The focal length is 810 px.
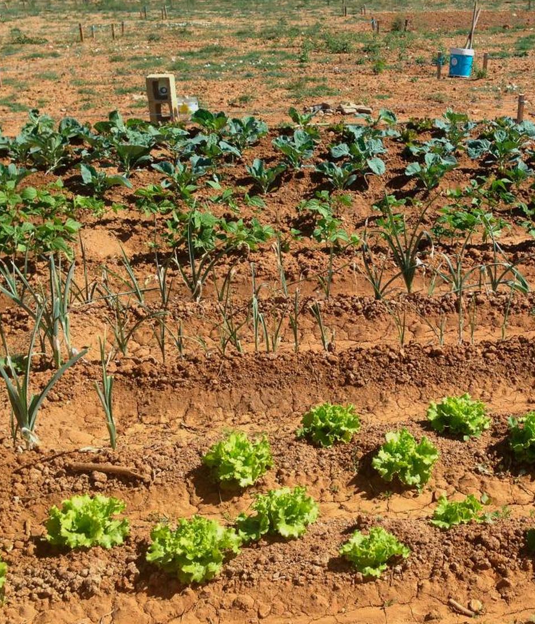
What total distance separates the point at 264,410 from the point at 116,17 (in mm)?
20263

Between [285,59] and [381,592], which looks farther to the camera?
[285,59]

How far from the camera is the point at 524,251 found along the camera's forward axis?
678 cm

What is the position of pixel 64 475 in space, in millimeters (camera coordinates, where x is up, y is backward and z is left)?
(-828, -4095, 1025)

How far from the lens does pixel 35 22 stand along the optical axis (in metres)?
21.7

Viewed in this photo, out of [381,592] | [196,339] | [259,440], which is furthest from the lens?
[196,339]

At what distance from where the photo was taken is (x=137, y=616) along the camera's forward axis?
3.45 meters

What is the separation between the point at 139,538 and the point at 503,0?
25.4m

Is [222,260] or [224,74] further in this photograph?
[224,74]

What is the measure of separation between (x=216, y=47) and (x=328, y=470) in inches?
560

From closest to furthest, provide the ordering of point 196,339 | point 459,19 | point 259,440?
1. point 259,440
2. point 196,339
3. point 459,19

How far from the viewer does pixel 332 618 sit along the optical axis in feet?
11.2

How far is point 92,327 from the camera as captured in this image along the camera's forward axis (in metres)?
5.52

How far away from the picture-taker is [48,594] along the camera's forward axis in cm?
351

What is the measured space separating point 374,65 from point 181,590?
42.1 feet

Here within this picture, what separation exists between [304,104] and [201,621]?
31.1 ft

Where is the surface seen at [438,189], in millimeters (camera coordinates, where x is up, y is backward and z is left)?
(1178, -7833, -1650)

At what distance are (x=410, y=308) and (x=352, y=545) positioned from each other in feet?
8.26

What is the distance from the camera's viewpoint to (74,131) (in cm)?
811

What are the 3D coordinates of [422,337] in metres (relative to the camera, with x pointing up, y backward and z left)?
(-0.18, -5.59, -1.07)

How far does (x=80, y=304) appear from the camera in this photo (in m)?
5.66

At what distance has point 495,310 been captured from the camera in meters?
5.78

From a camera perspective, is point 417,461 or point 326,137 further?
point 326,137
